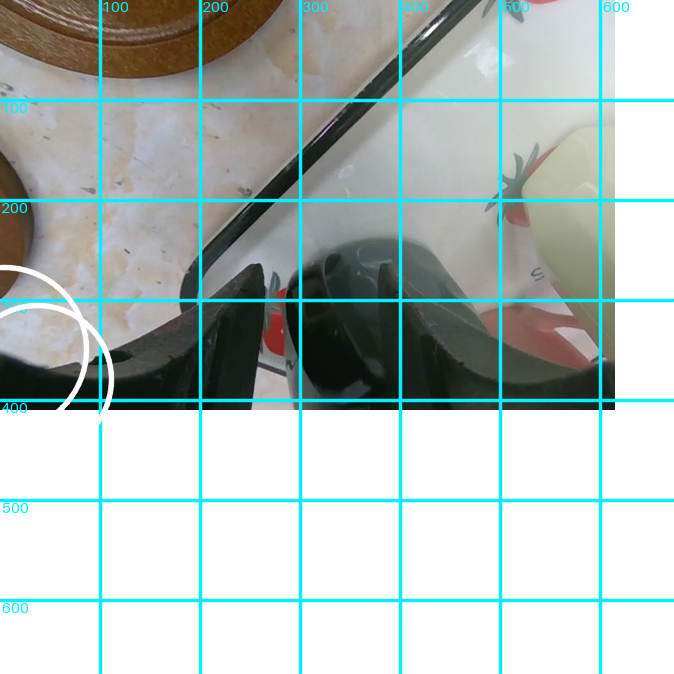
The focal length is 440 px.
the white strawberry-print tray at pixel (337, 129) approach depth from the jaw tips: 3.6 centimeters
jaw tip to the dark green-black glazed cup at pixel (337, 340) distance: 2.3 centimeters
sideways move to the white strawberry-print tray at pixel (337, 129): 0.6 centimeters to the right
